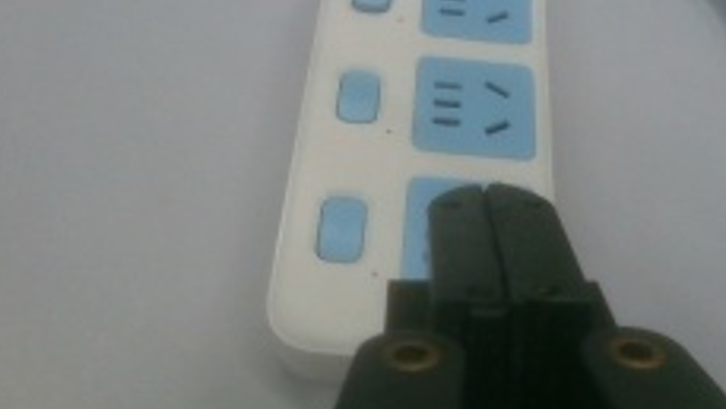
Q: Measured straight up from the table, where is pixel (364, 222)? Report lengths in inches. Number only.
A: 1.2
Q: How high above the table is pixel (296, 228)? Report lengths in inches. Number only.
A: 1.1
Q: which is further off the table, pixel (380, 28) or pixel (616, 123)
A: pixel (380, 28)
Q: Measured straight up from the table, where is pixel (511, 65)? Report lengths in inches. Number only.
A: 1.2
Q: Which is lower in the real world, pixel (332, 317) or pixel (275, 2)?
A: pixel (275, 2)
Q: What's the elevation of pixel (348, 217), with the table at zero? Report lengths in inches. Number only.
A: 1.2
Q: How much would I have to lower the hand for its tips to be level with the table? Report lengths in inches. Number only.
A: 3.4
